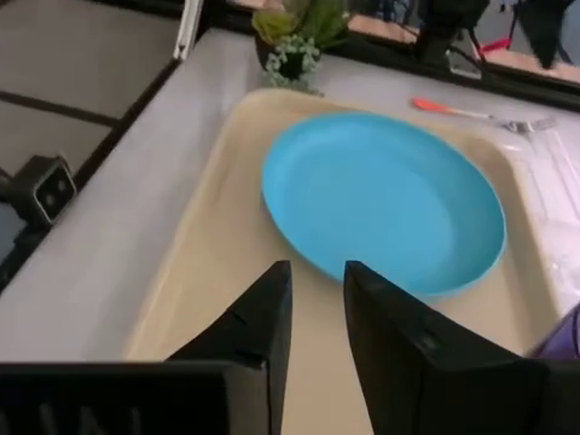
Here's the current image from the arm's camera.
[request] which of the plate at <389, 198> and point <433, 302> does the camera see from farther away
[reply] The plate at <389, 198>
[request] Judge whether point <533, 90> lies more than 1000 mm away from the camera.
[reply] No
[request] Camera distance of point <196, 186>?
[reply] Around 401 mm
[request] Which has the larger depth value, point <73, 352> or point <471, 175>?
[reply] Point <471, 175>
